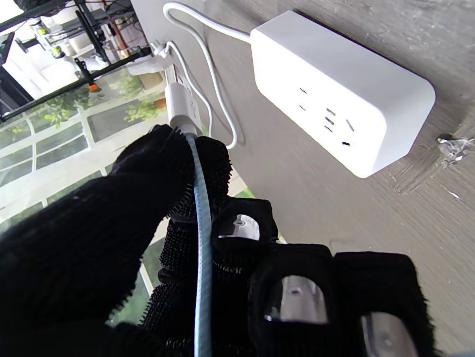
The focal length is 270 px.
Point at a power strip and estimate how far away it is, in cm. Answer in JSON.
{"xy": [354, 98], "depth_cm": 12.4}
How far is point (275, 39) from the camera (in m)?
0.160
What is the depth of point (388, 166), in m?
0.170
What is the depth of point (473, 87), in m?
0.104
